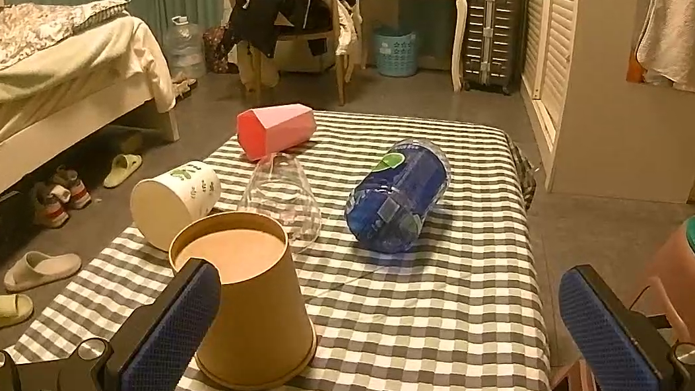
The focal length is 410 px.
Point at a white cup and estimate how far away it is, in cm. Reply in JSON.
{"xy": [174, 201], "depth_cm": 31.1}
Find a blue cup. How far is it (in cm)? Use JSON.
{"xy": [399, 195], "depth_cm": 32.6}
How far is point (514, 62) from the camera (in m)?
2.375
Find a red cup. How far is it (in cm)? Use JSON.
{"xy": [272, 129], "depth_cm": 48.2}
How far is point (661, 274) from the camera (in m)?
0.449
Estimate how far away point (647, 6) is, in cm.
105.8
